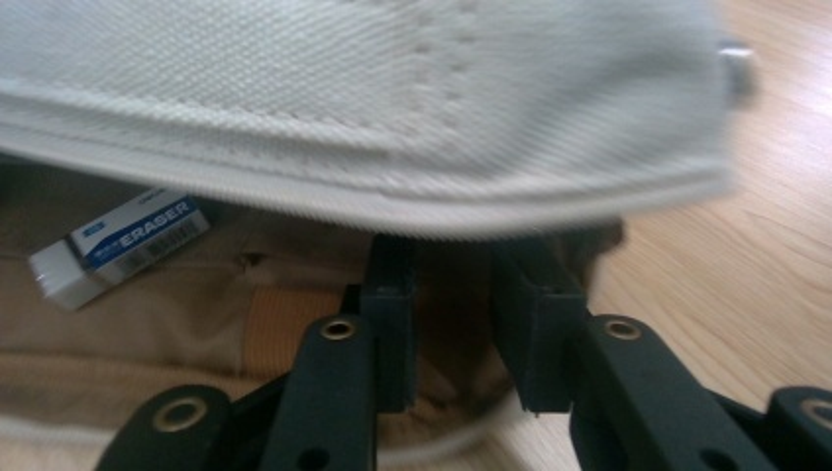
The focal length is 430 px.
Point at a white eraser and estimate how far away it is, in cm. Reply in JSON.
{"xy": [116, 244], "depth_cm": 12.1}
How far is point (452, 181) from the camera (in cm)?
6.0
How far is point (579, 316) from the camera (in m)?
0.073
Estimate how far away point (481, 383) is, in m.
0.113
